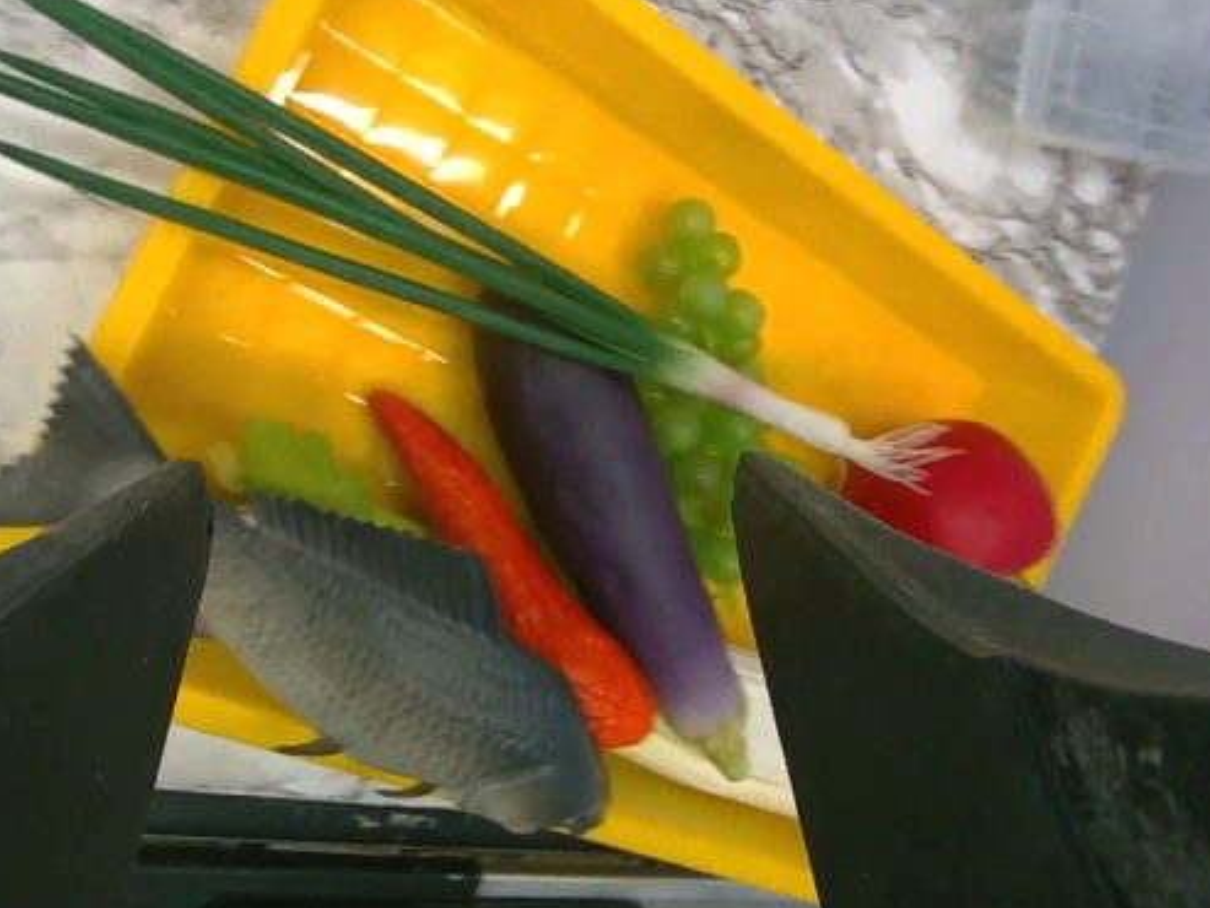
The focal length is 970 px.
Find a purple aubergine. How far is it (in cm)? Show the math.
Position in the image: (568, 418)
Endpoints: (569, 572), (683, 526)
Size in the image = √((683 − 569)² + (572 − 526)²) = 123 px
Real size ≈ 4.1 cm
Distance from the camera = focal length × real size / size in the image = 970 × 4.1 / 123 = 32.3 cm
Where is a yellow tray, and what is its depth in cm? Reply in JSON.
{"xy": [438, 25], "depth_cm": 32.1}
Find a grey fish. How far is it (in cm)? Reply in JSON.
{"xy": [366, 624], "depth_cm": 25.1}
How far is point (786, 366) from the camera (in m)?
0.402
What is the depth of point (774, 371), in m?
0.400
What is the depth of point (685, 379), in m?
0.325
